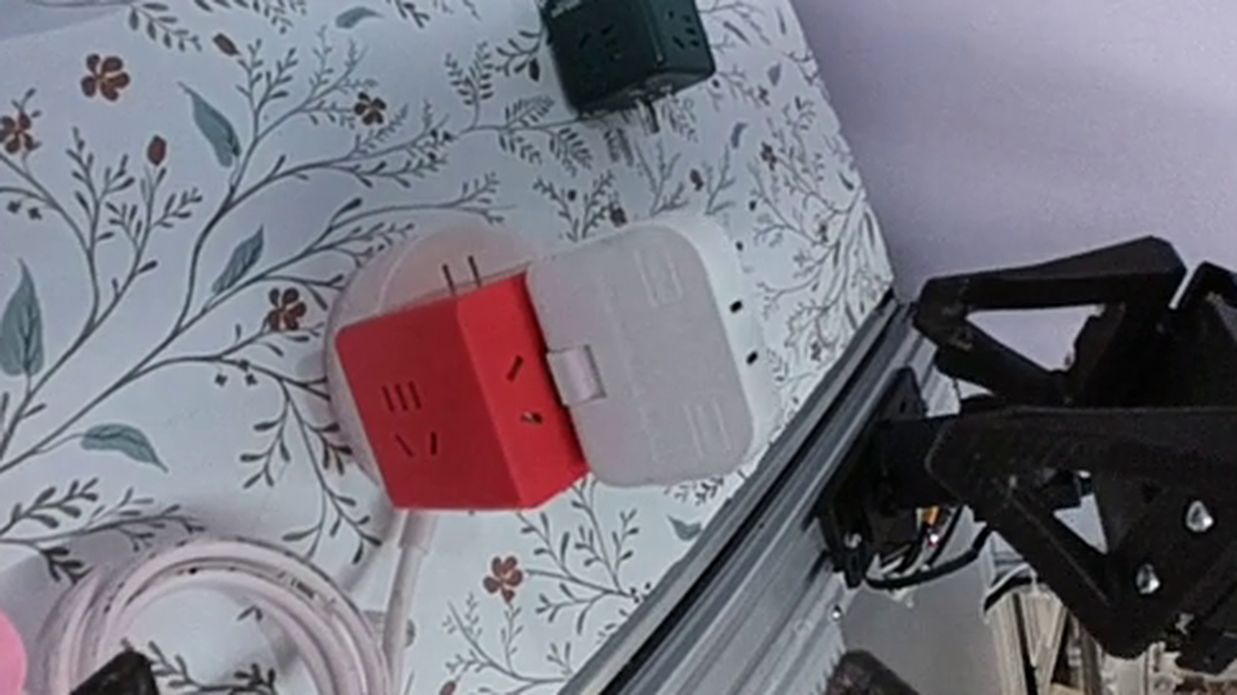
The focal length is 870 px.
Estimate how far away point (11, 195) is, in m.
0.226
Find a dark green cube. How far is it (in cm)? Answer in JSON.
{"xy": [627, 26], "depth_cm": 37.5}
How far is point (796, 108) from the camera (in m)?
0.589
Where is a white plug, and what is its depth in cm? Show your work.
Location: (660, 358)
Endpoints: (623, 230), (694, 478)
Size in pixels = √((694 - 623)² + (478 - 230)²) = 258 px
Actual size ≈ 6.3 cm
Distance from the camera = focal length · actual size / size in pixels = 870 · 6.3 / 258 = 21.2 cm
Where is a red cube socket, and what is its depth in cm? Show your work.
Location: (466, 422)
Endpoints: (426, 302), (496, 510)
Size in pixels = √((496 - 426)² + (510 - 302)²) = 219 px
Actual size ≈ 5.8 cm
Distance from the camera = focal length · actual size / size in pixels = 870 · 5.8 / 219 = 23.0 cm
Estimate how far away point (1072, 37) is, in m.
0.554
